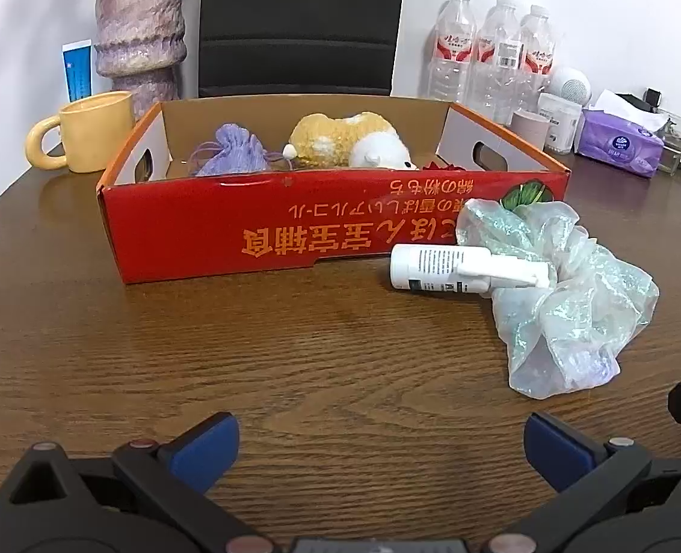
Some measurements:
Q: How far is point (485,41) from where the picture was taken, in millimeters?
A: 611 mm
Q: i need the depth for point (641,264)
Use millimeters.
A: 343 mm
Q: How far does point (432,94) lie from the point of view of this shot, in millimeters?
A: 658 mm
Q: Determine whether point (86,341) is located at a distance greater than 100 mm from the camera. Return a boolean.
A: true
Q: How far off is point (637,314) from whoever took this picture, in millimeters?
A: 228 mm
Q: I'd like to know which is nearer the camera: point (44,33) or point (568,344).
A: point (568,344)
